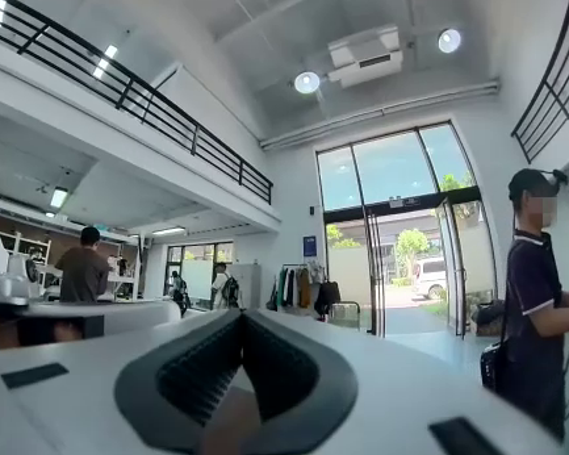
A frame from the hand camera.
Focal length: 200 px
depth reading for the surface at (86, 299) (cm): 87
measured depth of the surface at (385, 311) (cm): 356
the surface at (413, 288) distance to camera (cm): 348
